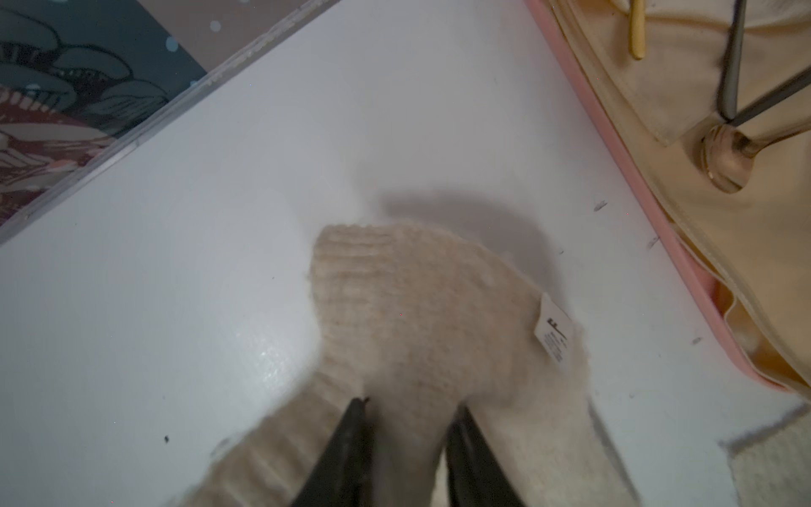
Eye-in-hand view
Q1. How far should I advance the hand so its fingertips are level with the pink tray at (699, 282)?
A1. approximately 7.9 cm

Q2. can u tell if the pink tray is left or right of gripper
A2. right

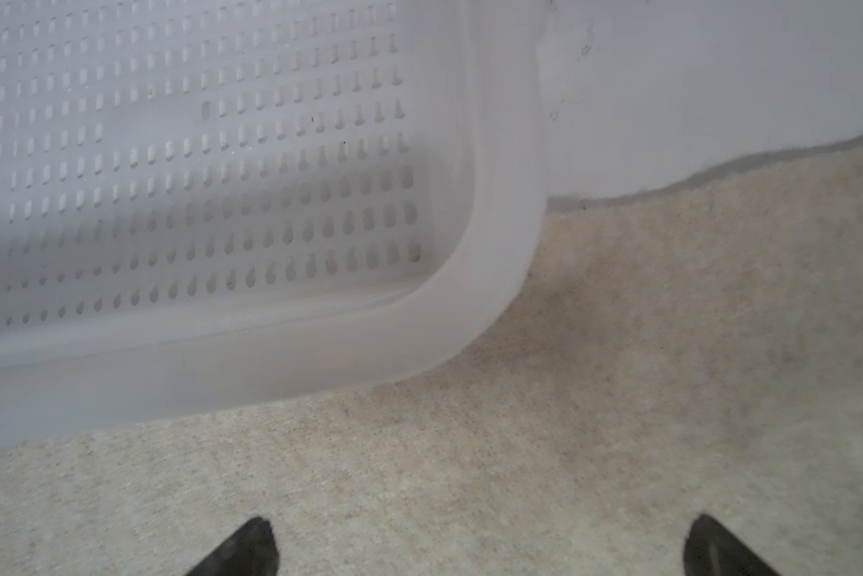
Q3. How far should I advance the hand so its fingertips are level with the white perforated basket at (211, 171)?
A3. approximately 14.5 cm

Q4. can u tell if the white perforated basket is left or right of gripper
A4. left

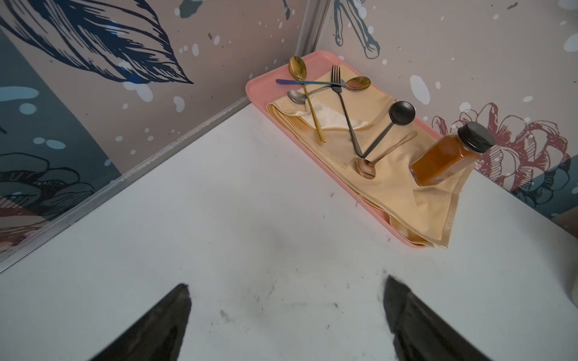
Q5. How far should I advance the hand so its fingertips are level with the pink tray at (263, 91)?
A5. approximately 34.1 cm

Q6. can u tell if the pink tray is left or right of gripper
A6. left

